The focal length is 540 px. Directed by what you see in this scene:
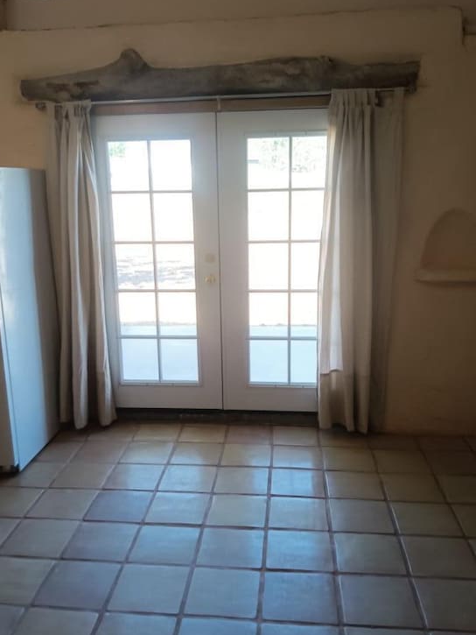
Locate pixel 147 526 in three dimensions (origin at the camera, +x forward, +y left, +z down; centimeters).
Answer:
(245, 41, 95)

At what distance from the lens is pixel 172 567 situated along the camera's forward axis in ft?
7.16

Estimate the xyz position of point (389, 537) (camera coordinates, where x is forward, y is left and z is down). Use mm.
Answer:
(2366, -659, 953)

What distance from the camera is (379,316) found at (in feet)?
10.3

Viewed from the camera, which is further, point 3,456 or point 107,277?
point 107,277

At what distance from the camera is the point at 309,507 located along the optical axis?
8.52 feet

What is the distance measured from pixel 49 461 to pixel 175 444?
2.37 ft

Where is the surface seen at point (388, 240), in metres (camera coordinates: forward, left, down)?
(3.05, -0.85, -0.43)

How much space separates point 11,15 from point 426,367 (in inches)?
125

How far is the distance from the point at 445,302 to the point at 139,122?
2.07 meters

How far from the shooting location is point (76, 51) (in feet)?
9.87

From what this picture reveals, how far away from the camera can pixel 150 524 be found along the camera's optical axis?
2471 millimetres

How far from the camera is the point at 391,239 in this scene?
9.99 ft

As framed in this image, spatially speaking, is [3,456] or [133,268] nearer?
[3,456]

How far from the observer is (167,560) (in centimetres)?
223

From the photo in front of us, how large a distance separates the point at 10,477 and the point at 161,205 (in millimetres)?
1759

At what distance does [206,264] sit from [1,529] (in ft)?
5.90

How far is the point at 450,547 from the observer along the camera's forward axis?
2298mm

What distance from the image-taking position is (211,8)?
298 cm

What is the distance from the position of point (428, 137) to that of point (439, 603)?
2259 mm
